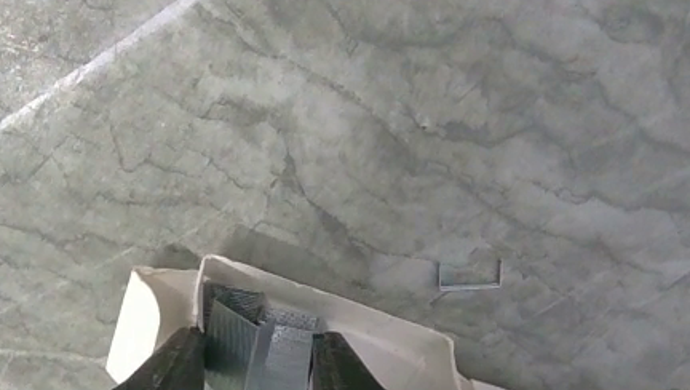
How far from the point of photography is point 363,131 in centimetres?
13.4

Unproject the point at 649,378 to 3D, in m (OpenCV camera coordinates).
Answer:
(0.068, 0.041, 0.158)

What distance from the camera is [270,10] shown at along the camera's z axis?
12.5 cm

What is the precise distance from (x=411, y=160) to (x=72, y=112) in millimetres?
66

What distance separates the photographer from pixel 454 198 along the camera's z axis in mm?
140

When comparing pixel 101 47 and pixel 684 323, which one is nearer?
pixel 101 47

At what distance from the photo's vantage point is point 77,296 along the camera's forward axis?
0.148 metres

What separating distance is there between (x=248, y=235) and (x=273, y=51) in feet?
0.124

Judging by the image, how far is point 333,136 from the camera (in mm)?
134

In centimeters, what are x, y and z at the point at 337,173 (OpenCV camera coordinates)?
(-0.2, -0.4, 13.7)

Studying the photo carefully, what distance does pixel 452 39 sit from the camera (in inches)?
5.04

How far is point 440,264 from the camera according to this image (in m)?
0.146

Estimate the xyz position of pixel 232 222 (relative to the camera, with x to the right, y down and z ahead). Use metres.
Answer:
(-0.023, 0.006, 0.141)

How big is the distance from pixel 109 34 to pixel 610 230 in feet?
0.342

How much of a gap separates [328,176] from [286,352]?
0.036 m

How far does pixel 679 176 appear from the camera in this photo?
0.456ft

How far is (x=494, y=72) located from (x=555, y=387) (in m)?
0.074

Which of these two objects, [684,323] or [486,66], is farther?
[684,323]

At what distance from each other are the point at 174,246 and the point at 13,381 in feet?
0.186

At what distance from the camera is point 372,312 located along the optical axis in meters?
0.145
